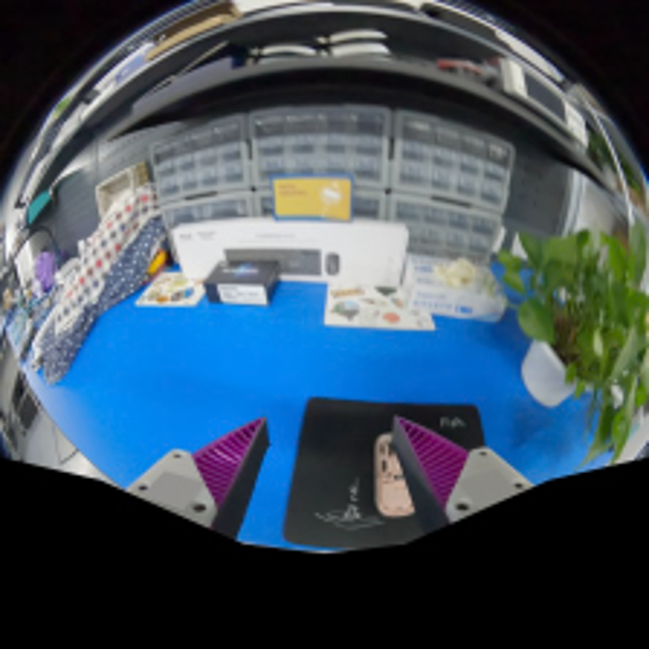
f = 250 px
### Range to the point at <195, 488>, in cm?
7

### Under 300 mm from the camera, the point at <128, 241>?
No

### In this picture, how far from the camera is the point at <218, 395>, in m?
0.35

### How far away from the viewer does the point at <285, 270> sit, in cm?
55

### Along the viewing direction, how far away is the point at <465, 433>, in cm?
29

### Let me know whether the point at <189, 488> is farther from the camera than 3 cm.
Yes

